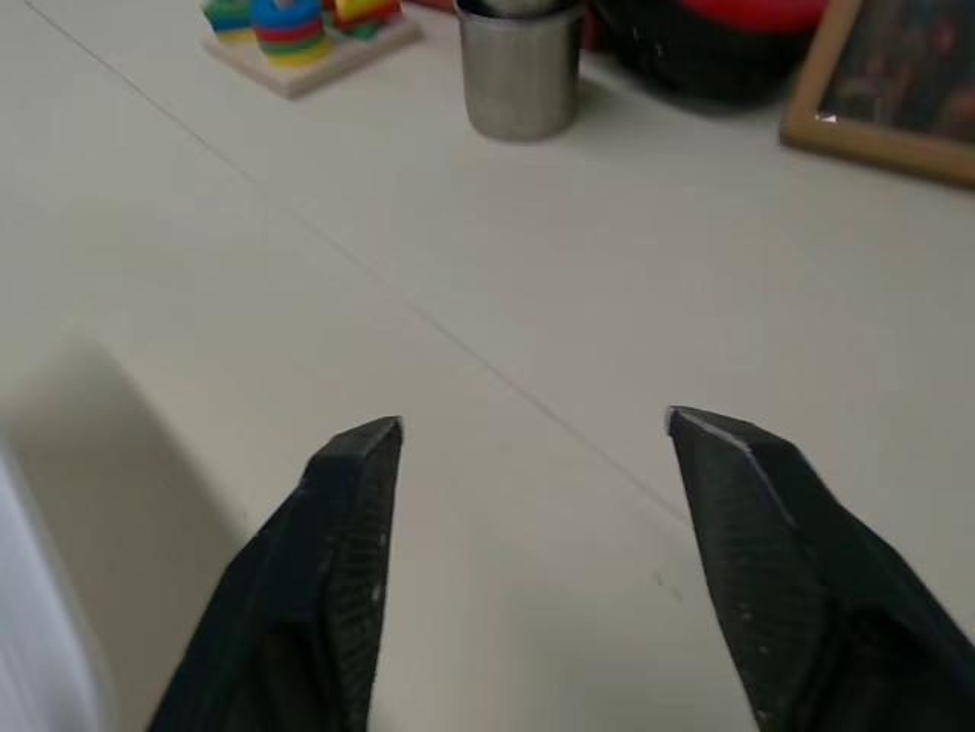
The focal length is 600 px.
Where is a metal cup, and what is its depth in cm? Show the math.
Position in the image: (520, 61)
Opposite edges: (463, 70), (577, 73)
Size in pixels = √((577 - 463)² + (73 - 70)²) = 114 px
Physical size ≈ 6.7 cm
Distance from the camera = focal length × physical size / size in pixels = 600 × 6.7 / 114 = 35.3 cm
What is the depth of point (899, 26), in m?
0.308
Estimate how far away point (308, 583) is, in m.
0.061
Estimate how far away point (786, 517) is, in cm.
6.6
